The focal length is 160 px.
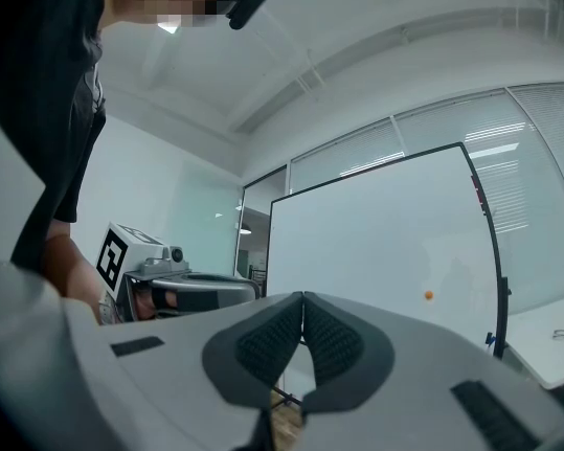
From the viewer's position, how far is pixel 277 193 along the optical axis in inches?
79.95

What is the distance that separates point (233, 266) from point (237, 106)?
2.609 metres

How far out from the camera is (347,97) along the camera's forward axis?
1391 mm

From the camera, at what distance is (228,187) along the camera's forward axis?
2355 mm

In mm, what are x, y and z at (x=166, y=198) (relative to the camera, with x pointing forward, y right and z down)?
(1820, -1489, -326)

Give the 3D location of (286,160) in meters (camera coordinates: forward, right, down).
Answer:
(1.859, 0.042, -0.801)

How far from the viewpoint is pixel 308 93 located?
1796 mm

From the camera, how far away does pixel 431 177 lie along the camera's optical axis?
502mm

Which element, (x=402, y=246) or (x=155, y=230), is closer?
(x=402, y=246)

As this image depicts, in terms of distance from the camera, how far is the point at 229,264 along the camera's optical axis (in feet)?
7.146

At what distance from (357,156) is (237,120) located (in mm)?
2214

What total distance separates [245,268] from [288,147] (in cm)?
180.2

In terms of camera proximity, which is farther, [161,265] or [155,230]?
[155,230]

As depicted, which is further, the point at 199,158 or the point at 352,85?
the point at 199,158

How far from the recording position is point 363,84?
126.7 cm

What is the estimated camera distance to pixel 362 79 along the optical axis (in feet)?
4.216

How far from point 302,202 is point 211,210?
5.199 feet

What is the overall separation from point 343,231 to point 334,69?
2.365 metres

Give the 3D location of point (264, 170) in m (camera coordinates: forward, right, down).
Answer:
(2.154, -0.261, -0.778)

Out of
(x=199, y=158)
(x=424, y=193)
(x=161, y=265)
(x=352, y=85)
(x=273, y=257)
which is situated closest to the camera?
(x=161, y=265)

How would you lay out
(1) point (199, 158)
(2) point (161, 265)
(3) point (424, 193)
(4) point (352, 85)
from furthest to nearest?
(1) point (199, 158) > (4) point (352, 85) > (3) point (424, 193) > (2) point (161, 265)

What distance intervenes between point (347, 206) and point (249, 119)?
2.713 m

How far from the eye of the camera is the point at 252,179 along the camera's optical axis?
7.581ft
